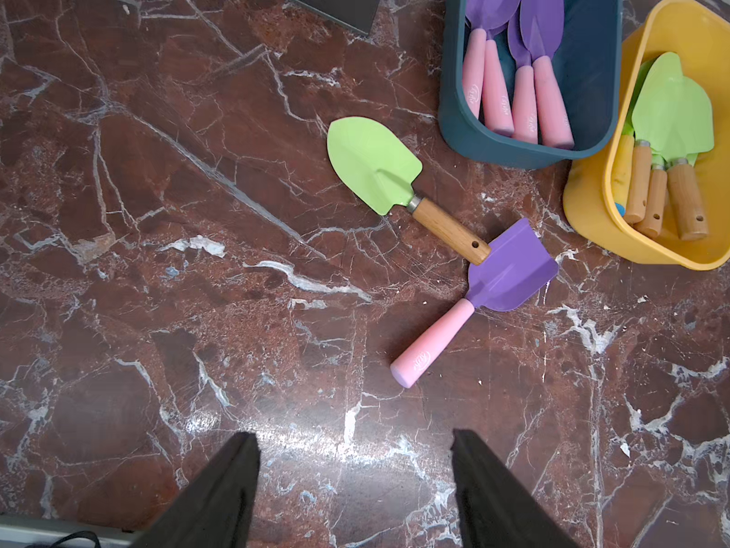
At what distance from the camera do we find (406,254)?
0.318 metres

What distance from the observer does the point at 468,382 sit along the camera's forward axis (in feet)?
1.065

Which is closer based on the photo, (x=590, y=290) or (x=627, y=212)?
(x=627, y=212)

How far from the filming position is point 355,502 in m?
0.294

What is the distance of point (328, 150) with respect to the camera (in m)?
0.297

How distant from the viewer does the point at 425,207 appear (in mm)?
300

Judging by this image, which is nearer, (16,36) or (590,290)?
(16,36)

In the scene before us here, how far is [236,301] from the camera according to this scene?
0.280m

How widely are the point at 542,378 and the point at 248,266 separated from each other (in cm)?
32.7

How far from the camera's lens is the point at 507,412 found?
33.3cm

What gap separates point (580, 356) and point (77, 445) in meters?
0.495

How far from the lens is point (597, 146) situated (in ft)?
0.956

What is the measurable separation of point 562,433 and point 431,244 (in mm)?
242

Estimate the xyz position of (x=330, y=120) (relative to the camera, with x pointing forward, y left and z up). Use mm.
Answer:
(307, 35, 144)

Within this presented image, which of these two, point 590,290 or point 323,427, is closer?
point 323,427

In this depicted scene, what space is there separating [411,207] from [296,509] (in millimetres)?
287

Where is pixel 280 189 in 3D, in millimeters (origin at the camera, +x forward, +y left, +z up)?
(293, 82, 76)

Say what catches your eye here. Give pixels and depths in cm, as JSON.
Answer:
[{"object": "loose green shovel", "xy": [384, 169], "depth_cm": 31.4}, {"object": "loose purple shovel", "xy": [507, 268], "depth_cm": 33.0}, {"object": "table", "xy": [106, 237], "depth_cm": 26.0}]
